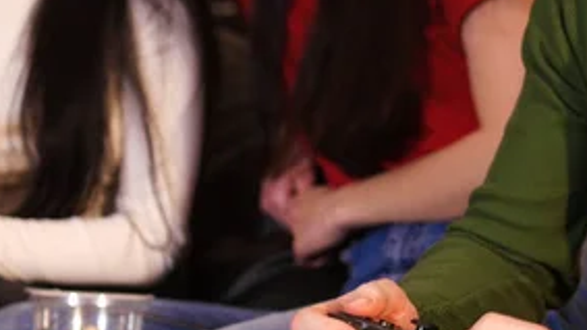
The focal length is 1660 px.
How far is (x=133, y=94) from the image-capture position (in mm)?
1896

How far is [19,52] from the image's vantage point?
6.48ft

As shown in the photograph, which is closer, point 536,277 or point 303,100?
point 536,277

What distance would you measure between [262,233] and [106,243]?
264 millimetres

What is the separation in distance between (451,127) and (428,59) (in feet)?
0.25

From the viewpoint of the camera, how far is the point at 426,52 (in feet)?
5.56

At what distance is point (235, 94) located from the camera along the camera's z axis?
2.11 meters

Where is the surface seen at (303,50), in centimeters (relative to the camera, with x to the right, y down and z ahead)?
(1, -12, 180)

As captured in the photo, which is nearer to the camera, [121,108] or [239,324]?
[239,324]

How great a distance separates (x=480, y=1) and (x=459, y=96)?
11cm

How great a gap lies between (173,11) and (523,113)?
691mm

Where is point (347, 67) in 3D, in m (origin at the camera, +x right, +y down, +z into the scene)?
(0.06, -0.10, 1.72)

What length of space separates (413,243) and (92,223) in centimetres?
40

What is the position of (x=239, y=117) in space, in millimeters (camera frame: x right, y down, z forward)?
(-68, -60, 2098)

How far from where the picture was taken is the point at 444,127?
1.71 m

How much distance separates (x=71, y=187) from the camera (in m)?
1.90

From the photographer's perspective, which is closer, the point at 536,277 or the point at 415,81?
the point at 536,277

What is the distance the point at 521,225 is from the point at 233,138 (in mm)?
837

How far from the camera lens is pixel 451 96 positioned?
1710 mm

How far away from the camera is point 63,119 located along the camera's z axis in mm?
1893

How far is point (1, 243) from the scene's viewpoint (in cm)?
185
